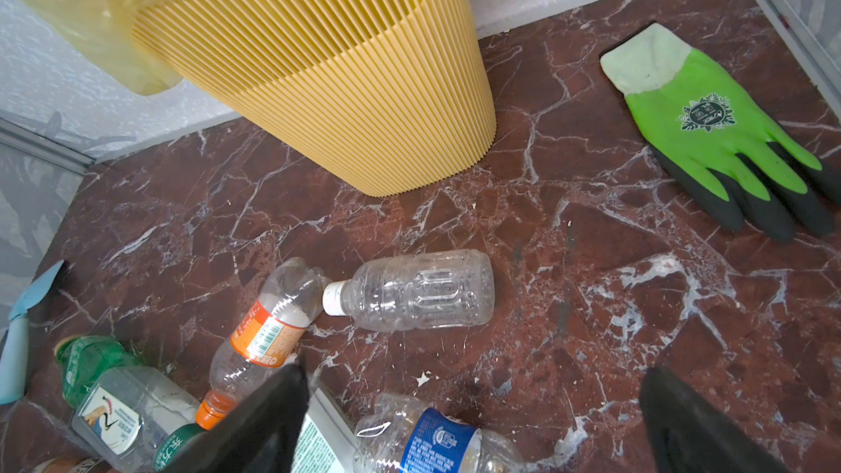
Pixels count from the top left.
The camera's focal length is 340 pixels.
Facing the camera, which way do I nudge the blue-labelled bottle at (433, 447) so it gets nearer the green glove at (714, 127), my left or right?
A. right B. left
B
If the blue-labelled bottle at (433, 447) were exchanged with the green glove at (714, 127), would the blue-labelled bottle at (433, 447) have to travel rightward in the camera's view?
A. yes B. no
A
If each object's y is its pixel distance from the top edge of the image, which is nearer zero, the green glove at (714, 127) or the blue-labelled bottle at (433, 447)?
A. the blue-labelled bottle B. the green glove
B
